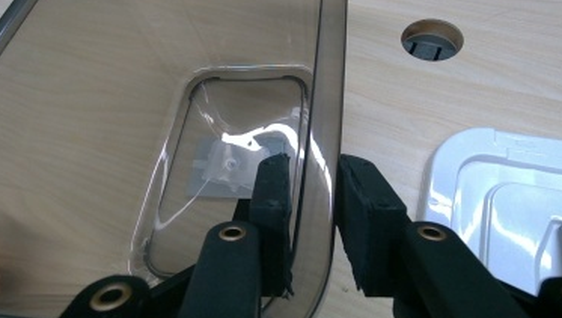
How much distance separates the camera from the spot at pixel [11, 275]?
[1] 151 millimetres [2] 396 millimetres [3] 642 millimetres [4] 245 millimetres
4
How much distance separates the camera from the spot at pixel [149, 118]?
[1] 179 millimetres [2] 288 millimetres
2
How much distance separates the camera from the spot at pixel [508, 232]?
[1] 110 millimetres [2] 189 millimetres
2
How much distance separates the camera from the spot at pixel [439, 231]?
[1] 33 millimetres [2] 69 millimetres [3] 48 millimetres
2
